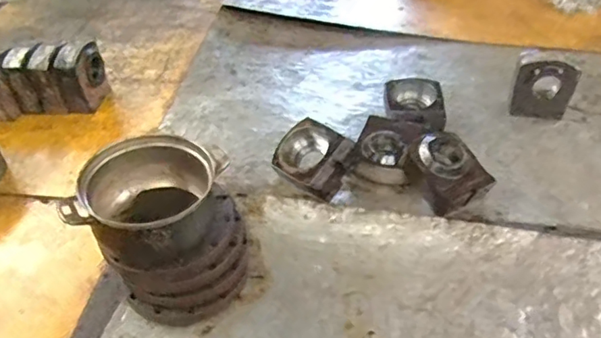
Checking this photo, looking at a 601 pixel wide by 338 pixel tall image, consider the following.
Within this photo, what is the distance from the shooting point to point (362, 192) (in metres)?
1.369

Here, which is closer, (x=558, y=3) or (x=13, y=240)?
(x=13, y=240)

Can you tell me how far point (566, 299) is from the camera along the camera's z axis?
1.089 meters

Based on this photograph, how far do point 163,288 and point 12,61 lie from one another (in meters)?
1.023

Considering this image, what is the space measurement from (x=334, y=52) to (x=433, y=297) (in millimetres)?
1150

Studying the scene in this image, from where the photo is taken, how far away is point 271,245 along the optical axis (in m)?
1.211

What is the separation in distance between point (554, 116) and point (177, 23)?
1.512 metres

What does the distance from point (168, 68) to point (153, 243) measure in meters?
1.151

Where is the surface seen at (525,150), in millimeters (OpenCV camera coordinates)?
(634, -52, 1513)

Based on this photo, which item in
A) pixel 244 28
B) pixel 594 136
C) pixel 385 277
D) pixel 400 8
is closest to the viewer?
pixel 385 277

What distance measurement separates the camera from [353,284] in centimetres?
116.5

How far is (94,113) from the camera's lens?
5.538ft

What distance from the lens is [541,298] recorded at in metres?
1.090

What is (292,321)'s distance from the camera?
1085 millimetres

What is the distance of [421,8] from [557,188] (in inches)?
48.51

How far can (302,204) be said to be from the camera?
125.7cm

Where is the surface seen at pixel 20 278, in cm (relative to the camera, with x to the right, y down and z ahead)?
(-62.0, 24.3, 119.0)

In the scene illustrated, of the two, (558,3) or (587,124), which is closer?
(587,124)

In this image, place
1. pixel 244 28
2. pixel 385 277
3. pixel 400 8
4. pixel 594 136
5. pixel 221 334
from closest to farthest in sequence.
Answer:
pixel 221 334
pixel 385 277
pixel 594 136
pixel 244 28
pixel 400 8

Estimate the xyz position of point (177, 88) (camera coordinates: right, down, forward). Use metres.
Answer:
(-0.419, -0.272, 1.827)

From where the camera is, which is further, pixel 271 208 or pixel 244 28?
pixel 244 28

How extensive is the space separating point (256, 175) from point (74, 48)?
73.3 cm

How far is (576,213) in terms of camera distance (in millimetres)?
1321
